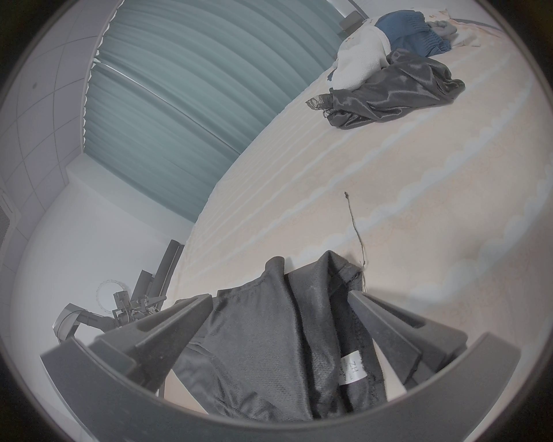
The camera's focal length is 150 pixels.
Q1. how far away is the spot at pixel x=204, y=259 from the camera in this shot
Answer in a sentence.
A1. The estimated depth of the spot at pixel x=204, y=259 from the camera is 45.5cm.

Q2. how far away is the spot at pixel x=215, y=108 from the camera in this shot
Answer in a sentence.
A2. The estimated depth of the spot at pixel x=215, y=108 from the camera is 118.6cm.

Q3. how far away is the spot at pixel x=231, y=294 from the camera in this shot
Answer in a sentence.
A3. The estimated depth of the spot at pixel x=231, y=294 from the camera is 22.2cm.

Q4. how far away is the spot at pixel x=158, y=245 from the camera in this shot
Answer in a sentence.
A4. The estimated depth of the spot at pixel x=158, y=245 from the camera is 197.1cm.

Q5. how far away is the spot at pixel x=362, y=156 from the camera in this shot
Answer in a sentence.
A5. The estimated depth of the spot at pixel x=362, y=156 from the camera is 16.5cm.

